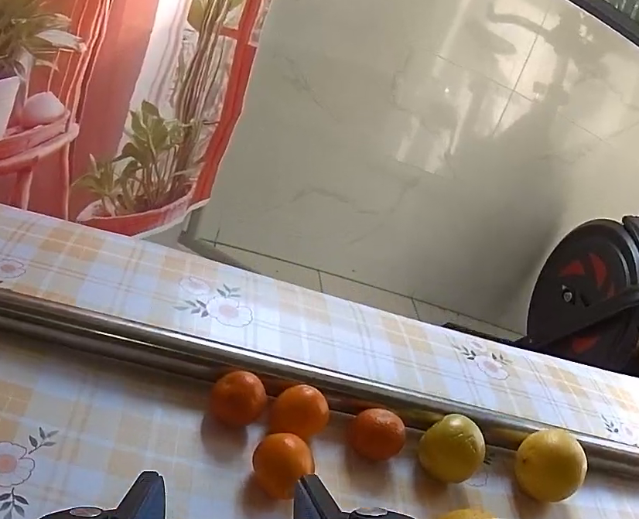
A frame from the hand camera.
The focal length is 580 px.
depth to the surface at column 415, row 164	1.50 metres
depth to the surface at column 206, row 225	1.48 metres
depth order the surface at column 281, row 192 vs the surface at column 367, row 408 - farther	the surface at column 281, row 192
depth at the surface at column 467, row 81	1.41 metres
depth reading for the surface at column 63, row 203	0.83 metres
